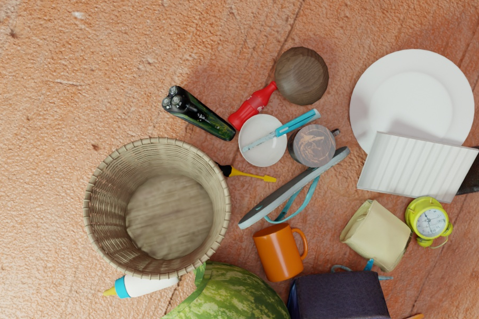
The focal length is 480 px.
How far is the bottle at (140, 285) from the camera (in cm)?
94.6
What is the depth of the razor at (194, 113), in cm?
92.8
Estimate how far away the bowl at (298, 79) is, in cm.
95.2
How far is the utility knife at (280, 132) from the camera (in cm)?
95.7
